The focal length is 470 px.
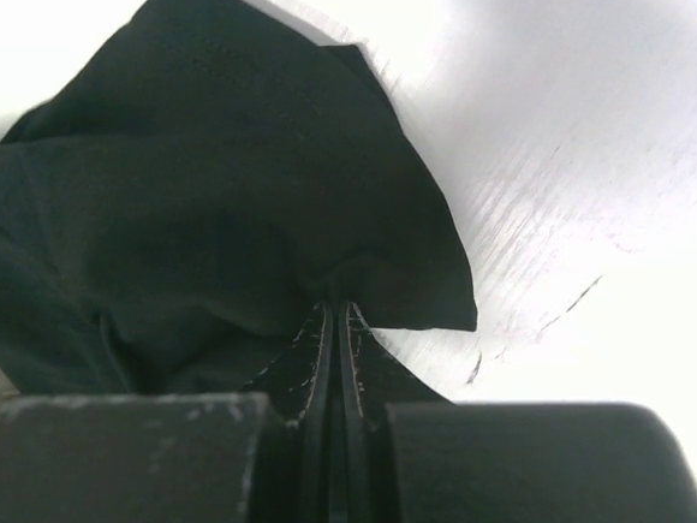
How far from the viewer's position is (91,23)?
5.41 inches

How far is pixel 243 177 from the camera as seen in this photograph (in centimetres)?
14.3

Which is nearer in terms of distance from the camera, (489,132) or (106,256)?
(489,132)

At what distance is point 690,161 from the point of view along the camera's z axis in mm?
126

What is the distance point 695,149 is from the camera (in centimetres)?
12.5

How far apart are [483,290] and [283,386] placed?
0.287ft

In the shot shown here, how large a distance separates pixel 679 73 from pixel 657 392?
3.87 inches

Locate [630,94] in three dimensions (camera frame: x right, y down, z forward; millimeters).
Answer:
(74, -44, 123)

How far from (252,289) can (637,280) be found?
11.9 cm

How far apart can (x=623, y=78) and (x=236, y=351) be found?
0.476ft

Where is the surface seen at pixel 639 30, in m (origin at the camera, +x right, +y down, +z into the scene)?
(0.073, -0.058, 0.117)

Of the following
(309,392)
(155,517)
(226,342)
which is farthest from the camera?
(226,342)

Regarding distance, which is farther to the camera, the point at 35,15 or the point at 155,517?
the point at 35,15

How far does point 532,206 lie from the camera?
0.451ft

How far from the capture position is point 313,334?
0.114 meters

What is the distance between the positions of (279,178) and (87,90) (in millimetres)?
64

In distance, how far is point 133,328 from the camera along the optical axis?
165 millimetres

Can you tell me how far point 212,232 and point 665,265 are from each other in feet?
0.452

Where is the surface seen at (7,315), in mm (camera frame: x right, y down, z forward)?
(-131, 21, 176)

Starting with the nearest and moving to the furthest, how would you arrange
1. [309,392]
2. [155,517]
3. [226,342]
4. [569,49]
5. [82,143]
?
[155,517], [309,392], [569,49], [82,143], [226,342]

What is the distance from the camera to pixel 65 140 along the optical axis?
0.142 m

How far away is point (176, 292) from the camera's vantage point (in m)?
0.155

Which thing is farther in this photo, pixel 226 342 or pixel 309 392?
pixel 226 342
